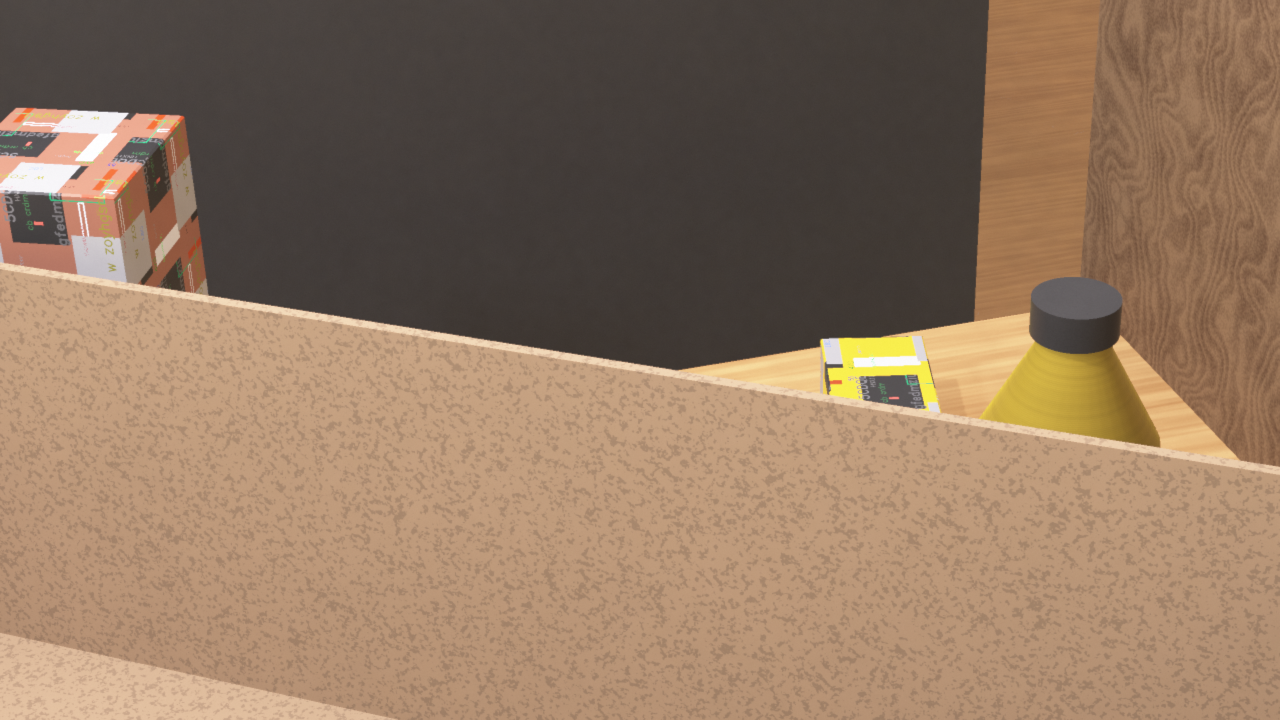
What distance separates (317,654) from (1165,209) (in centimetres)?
43.5

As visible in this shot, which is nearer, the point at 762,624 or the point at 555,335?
the point at 762,624

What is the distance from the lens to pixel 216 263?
3.986 ft

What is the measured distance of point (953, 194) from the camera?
1.316 m

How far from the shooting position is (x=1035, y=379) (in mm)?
786

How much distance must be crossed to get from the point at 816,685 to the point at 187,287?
30.0 cm

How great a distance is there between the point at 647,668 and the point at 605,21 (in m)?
0.480

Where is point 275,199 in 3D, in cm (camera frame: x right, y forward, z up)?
(-18.7, 120.7, 8.2)

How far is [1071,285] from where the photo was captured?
789 mm

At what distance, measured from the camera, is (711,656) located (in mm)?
809

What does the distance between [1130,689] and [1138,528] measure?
0.201 ft

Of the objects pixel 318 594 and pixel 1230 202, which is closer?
pixel 318 594

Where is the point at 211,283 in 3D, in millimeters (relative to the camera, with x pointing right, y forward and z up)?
(-222, 1219, 40)

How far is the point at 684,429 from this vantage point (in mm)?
767

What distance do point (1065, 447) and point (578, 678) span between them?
20.9cm

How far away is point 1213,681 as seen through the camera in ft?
2.431

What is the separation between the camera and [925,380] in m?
1.017

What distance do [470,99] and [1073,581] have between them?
1.828ft

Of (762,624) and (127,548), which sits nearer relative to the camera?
(762,624)

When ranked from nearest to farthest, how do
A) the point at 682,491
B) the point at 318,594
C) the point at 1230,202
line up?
the point at 682,491, the point at 318,594, the point at 1230,202

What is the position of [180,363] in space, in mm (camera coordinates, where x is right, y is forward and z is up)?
(-162, 831, -1)

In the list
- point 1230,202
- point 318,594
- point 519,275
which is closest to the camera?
point 318,594

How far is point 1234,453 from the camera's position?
1.026 metres
